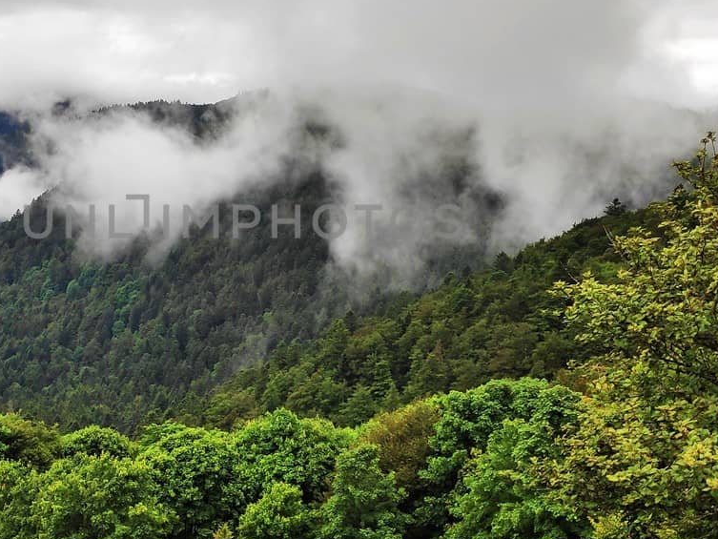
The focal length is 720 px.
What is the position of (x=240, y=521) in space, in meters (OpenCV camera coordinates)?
(-8.40, 16.97, 49.72)

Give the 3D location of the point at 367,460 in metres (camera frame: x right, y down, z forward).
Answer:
(0.09, 13.01, 51.76)

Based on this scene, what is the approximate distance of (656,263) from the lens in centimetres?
1625

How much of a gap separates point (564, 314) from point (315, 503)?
4422 centimetres

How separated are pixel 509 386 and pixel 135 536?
32.6 metres

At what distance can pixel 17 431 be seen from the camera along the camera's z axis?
6005 centimetres

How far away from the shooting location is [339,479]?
2003 inches

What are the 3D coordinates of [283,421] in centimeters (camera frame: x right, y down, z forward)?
(-666, 1234, 6023)

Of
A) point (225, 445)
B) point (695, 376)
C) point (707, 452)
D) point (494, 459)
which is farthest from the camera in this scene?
point (225, 445)

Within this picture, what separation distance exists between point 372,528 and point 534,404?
15775mm

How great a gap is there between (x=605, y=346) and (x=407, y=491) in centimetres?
4274

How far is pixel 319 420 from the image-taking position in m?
71.3

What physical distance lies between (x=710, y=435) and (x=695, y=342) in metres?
2.64

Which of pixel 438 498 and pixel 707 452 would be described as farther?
pixel 438 498

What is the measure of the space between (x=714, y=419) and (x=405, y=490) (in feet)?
147

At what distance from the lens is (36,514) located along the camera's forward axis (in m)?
45.9

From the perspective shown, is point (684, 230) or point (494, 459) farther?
point (494, 459)

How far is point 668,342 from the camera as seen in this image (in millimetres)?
14722

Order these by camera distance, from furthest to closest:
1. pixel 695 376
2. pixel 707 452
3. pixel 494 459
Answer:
pixel 494 459
pixel 695 376
pixel 707 452

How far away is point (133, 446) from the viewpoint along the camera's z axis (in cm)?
6648

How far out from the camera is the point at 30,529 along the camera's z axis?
4764 centimetres

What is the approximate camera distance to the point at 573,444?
15.1 meters

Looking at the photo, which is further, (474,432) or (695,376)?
(474,432)
